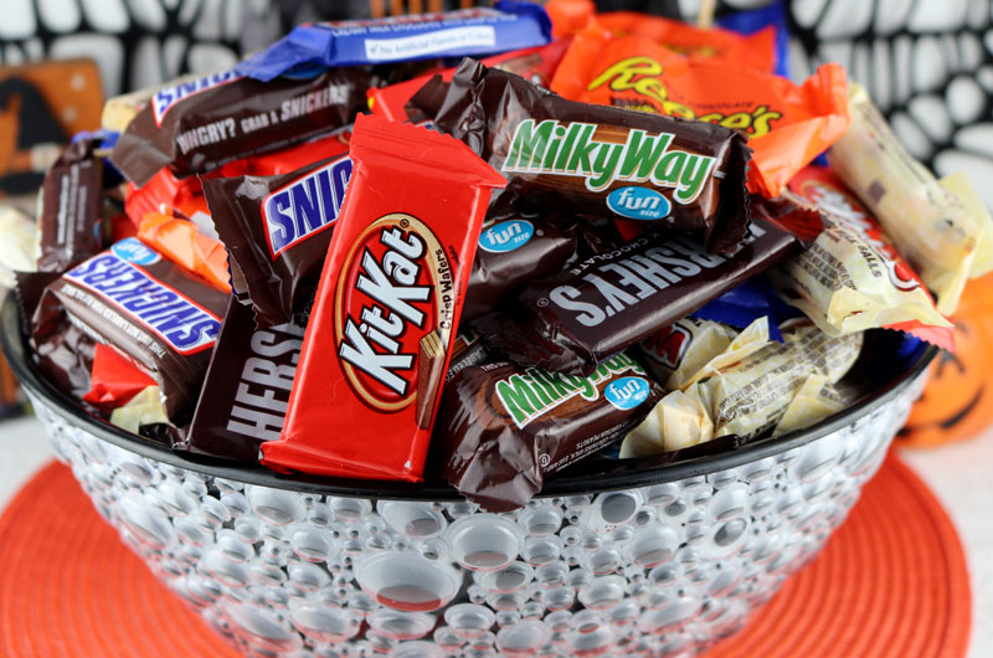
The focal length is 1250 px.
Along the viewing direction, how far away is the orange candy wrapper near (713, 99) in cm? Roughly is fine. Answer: The orange candy wrapper near (713, 99) sits about 38 centimetres away.
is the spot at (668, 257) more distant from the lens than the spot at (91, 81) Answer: no
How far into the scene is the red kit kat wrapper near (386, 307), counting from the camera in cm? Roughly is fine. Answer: About 29 centimetres.
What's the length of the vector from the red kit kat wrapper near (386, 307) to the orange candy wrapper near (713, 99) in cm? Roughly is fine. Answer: About 14 centimetres, straight-line.
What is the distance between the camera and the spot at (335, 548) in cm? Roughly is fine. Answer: Roughly 29 centimetres.
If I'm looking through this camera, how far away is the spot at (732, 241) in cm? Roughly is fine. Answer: Somewhere near 32 centimetres.
